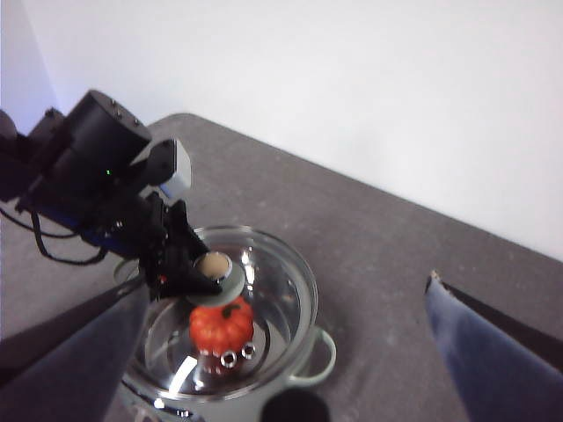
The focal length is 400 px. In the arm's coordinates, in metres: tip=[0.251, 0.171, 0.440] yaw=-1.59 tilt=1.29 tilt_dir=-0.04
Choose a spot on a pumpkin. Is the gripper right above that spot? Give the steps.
Pumpkin: pixel (222, 326)
Going straight down, the gripper lands: below the picture
Error right in the picture: about -0.049 m
Error up in the picture: about 0.210 m
Picture right, in the arm's axes = (cos(yaw), sin(yaw)) = (cos(-1.59), sin(-1.59)) = (-0.019, -1.000)
Picture up, in the arm's axes = (-sin(yaw), cos(yaw)) = (1.000, -0.019)
Move = error right * picture right + error up * picture up = -0.049 * (-0.019, -1.000) + 0.210 * (1.000, -0.019) = (0.211, 0.045) m
Goal = tip + move = (0.251, 0.171) + (0.211, 0.045) = (0.462, 0.216) m
Length of the move = sqrt(0.211^2 + 0.045^2) = 0.216 m
Lined up (within 0.02 m)? 0.216 >= 0.02, so no
